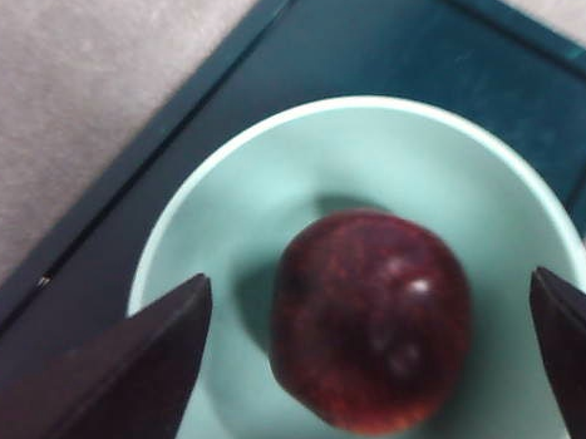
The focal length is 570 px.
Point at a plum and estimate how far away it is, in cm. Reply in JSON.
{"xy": [373, 320], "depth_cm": 14.6}
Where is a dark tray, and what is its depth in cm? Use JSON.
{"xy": [402, 24], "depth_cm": 24.9}
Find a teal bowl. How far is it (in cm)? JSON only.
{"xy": [490, 201], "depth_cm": 18.7}
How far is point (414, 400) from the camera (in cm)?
14.7
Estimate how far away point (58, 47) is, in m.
0.24
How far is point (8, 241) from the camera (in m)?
0.21
